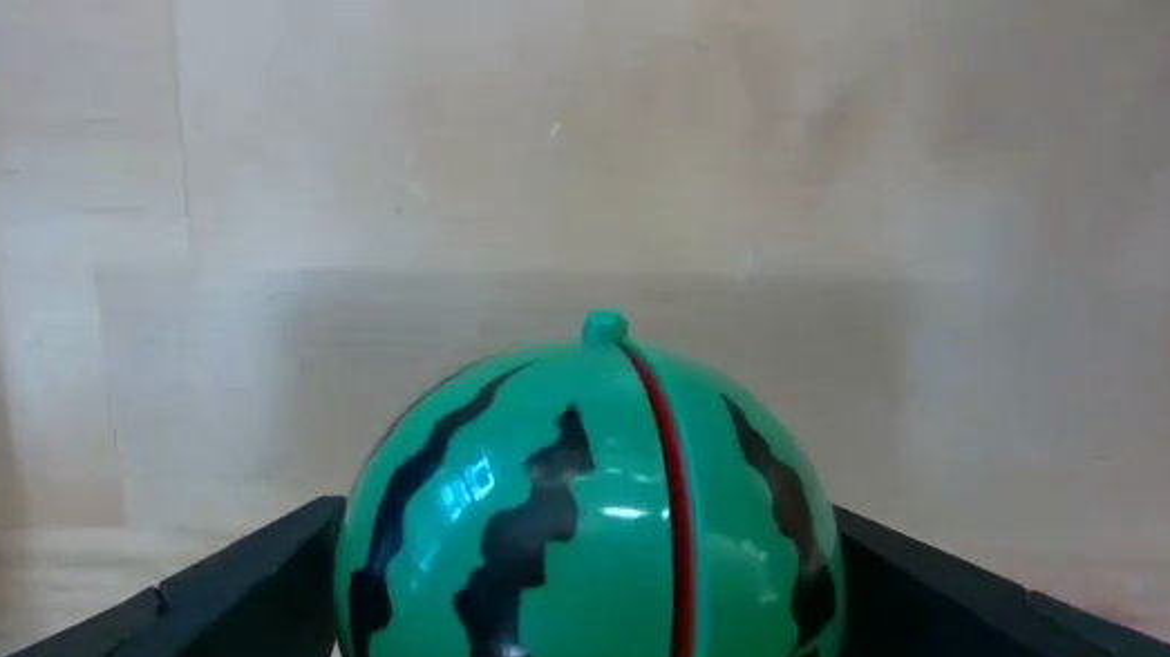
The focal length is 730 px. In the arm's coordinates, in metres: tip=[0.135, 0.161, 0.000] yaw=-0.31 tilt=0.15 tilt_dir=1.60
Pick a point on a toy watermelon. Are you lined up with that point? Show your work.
Toy watermelon: pixel (591, 568)
Where the gripper would land: (585, 535)
Error right in the image ~ -0.001 m
Error up in the image ~ 0.012 m (measured parallel to the ground, though from here the point appears below the landing spot)
Image right, in the arm's axes = (cos(yaw), sin(yaw)) = (cos(-0.31), sin(-0.31)) = (0.952, -0.305)
Image up, in the arm's axes = (-sin(yaw), cos(yaw)) = (0.305, 0.952)
Move = error right * image right + error up * image up = -0.001 * (0.952, -0.305) + 0.012 * (0.305, 0.952) = (0.003, 0.012) m
Target = tip + move = (0.135, 0.161) + (0.003, 0.012) = (0.138, 0.173) m
Length of the move = sqrt(0.003**2 + 0.012**2) = 0.012 m
Lined up (within 0.02 m)? 0.012 < 0.02, so yes
